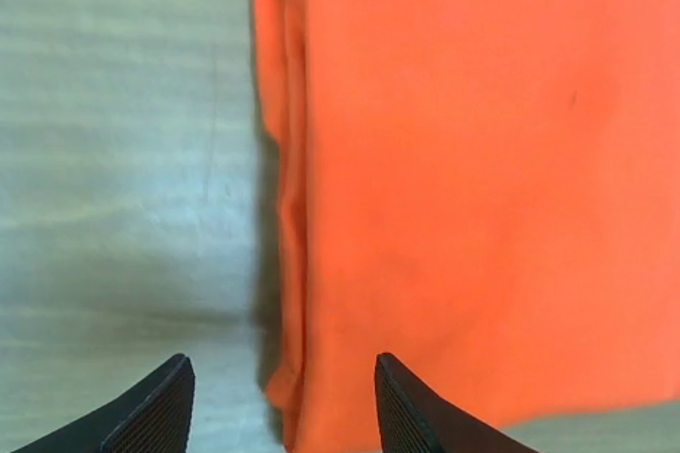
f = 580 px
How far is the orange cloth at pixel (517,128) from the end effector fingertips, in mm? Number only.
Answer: 132
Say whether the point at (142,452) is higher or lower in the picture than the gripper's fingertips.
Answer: lower
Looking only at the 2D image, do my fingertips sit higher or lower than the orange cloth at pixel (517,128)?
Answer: lower
